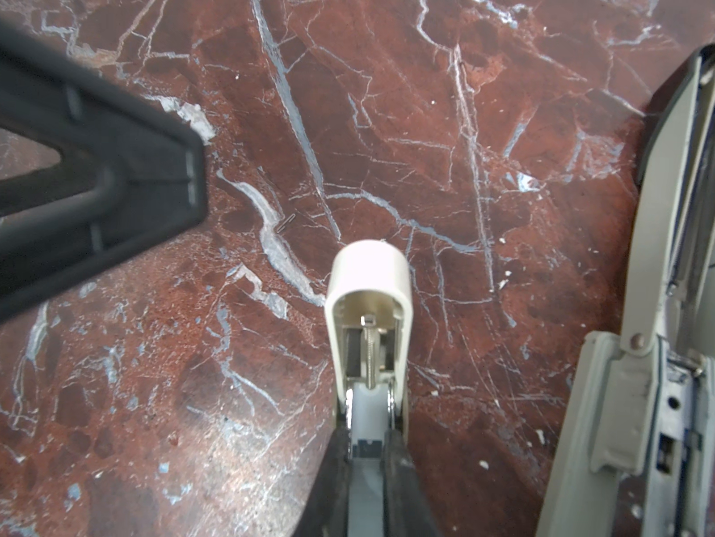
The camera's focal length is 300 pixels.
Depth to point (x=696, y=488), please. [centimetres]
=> 9.0 cm
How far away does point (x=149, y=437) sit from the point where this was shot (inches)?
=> 5.2 in
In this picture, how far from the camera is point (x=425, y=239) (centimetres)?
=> 14.8 cm
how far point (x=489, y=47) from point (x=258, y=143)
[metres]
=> 0.146 m
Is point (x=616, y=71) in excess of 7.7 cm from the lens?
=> yes
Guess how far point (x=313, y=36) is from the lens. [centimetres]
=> 19.0 cm
